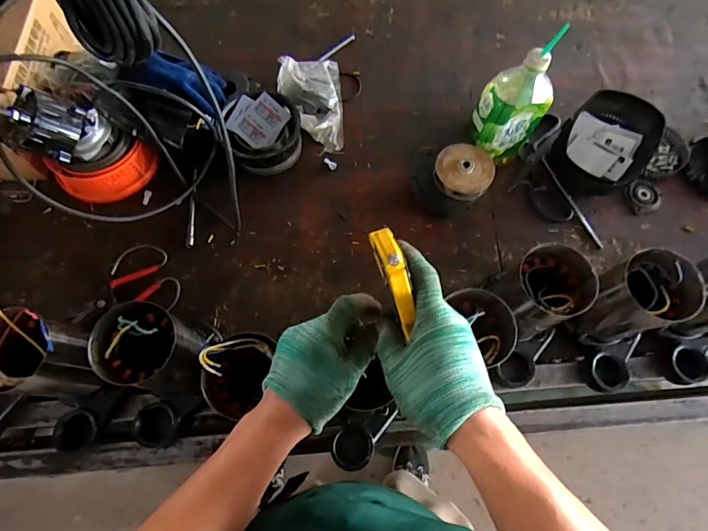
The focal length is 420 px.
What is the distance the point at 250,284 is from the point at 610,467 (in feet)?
4.190

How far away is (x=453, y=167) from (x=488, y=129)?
7.8cm

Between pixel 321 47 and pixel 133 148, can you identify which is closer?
pixel 133 148

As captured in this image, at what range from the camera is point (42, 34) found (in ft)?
2.324

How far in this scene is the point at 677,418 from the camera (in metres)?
0.598

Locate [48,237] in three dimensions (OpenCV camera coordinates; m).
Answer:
(-0.492, -0.046, 0.678)

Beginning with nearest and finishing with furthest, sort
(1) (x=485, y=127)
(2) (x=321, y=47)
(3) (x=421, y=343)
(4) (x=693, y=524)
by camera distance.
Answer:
(3) (x=421, y=343), (1) (x=485, y=127), (2) (x=321, y=47), (4) (x=693, y=524)

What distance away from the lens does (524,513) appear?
0.292 metres

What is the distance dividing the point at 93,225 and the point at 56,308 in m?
0.144

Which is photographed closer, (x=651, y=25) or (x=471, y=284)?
(x=471, y=284)

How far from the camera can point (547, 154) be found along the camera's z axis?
740 millimetres

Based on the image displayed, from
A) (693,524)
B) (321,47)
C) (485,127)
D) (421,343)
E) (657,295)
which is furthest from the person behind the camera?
(693,524)

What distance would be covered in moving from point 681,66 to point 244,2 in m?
0.883

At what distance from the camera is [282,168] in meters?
0.731

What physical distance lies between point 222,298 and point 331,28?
0.583 meters

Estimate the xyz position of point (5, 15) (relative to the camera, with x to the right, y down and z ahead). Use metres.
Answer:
(-0.550, -0.395, 0.665)

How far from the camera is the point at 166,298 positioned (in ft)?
2.102

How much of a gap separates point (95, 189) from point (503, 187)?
681mm

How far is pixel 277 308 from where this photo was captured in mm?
652

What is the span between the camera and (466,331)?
35.0 cm

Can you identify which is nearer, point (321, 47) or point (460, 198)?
point (460, 198)

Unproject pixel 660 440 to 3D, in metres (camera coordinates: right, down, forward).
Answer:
(0.939, 0.537, 1.288)

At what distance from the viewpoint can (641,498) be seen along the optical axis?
4.098 feet
